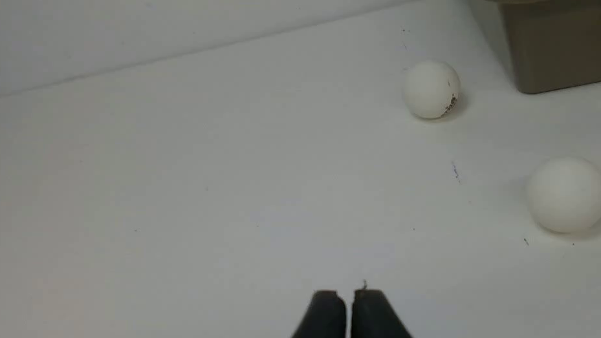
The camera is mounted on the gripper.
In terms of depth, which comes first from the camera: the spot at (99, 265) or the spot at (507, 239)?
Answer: the spot at (507, 239)
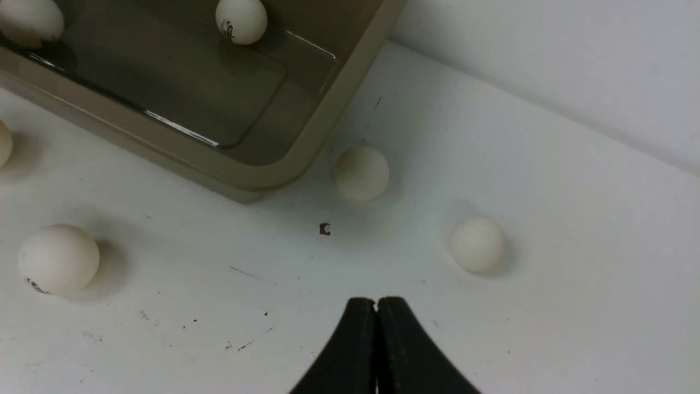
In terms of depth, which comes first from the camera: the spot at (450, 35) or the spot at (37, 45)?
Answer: the spot at (37, 45)
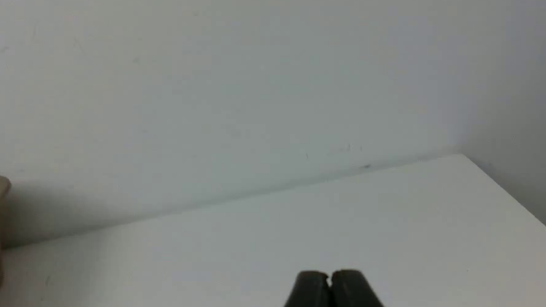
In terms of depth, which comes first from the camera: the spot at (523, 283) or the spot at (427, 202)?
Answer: the spot at (523, 283)
